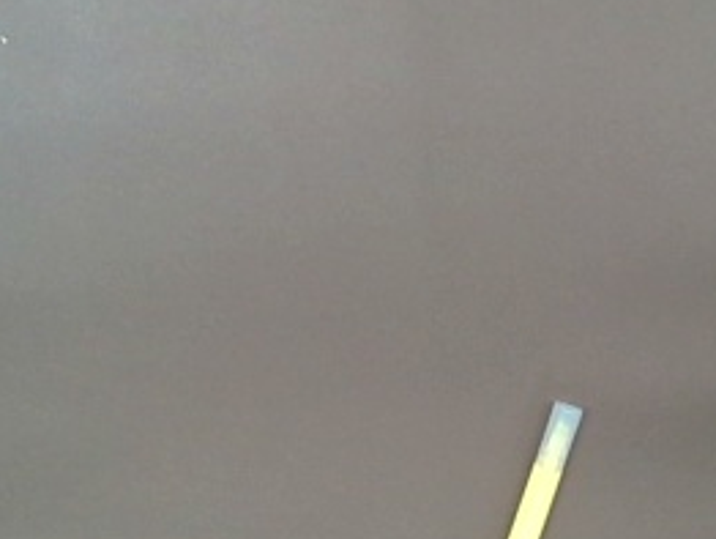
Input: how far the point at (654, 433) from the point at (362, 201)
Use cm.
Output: 20
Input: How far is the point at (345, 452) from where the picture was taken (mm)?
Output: 576
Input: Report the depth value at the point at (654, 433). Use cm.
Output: 56
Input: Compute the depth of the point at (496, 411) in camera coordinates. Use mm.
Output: 564
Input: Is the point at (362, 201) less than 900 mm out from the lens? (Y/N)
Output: Y
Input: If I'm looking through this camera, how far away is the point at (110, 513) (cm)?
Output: 60
